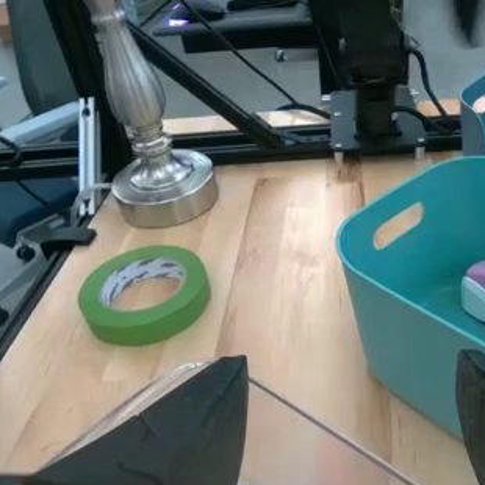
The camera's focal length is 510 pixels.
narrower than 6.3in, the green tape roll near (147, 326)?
yes
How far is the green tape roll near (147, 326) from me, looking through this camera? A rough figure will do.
Its depth is about 44cm.
